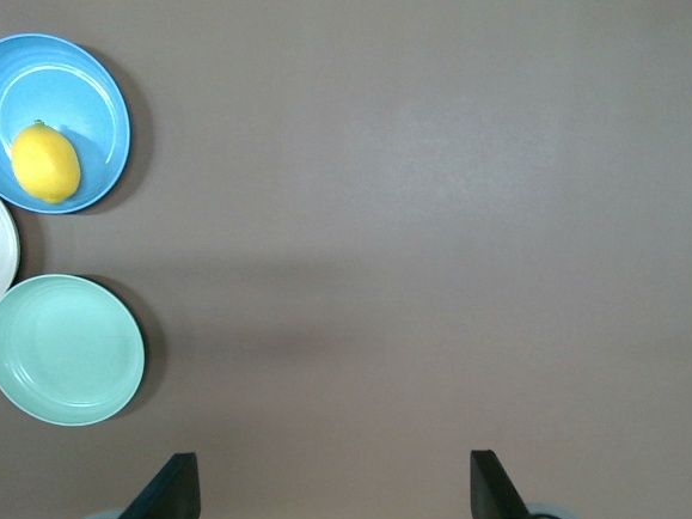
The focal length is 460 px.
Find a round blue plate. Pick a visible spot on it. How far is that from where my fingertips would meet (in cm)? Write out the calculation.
Where the fingertips would meet: pixel (335, 457), depth ≈ 16.4 cm
Round blue plate: pixel (90, 90), depth ≈ 54.1 cm
Ahead = object depth − fingertip depth = 54.1 − 16.4 = 37.7 cm
Right of the fingertips ≈ -31.5 cm
Down from the fingertips ≈ -29.4 cm
Total distance = √(ahead² + right² + down²) = √(37.7² + (-31.5)² + (-29.4)²) = 57.3 cm
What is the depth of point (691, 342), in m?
0.602
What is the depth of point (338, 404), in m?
0.617
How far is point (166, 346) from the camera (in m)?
0.602
